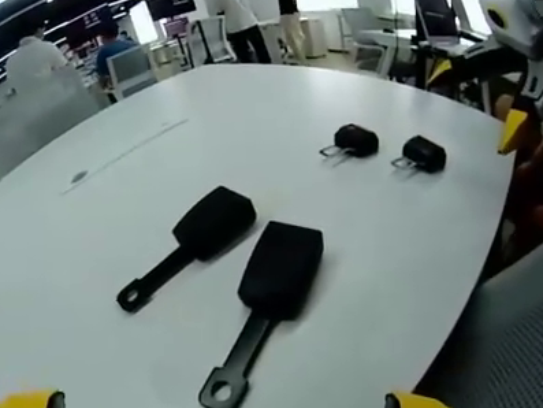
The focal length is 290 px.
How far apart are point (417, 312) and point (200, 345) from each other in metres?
0.172

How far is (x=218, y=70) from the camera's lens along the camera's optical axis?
3.124 ft

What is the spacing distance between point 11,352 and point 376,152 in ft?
1.695

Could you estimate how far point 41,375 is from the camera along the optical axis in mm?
171

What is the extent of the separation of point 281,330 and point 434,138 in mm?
376

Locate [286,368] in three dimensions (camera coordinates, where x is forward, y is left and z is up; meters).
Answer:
(0.175, -0.014, -0.111)

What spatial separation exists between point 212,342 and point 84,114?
44.56 inches

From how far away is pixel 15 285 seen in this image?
0.270 metres

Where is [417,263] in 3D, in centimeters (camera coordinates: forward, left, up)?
(23.0, -13.1, -4.6)

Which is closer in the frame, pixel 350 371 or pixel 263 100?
pixel 350 371

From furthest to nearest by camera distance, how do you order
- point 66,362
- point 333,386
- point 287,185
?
point 287,185, point 66,362, point 333,386

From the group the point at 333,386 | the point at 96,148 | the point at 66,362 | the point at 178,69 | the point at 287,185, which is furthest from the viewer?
the point at 178,69

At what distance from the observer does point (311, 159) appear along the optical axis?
37.6 centimetres

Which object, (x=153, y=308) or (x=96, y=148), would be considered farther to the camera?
(x=96, y=148)

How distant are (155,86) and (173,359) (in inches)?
40.37

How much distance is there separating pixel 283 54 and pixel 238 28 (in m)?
1.192

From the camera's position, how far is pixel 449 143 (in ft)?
1.266

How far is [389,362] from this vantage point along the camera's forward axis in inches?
6.63

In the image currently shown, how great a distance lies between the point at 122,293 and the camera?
23.3 cm

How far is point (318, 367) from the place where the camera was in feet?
0.569

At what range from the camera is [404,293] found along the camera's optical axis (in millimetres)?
210

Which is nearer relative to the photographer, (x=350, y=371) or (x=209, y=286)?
(x=350, y=371)

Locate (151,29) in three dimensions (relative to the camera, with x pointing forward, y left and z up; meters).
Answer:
(3.945, 1.808, 3.048)
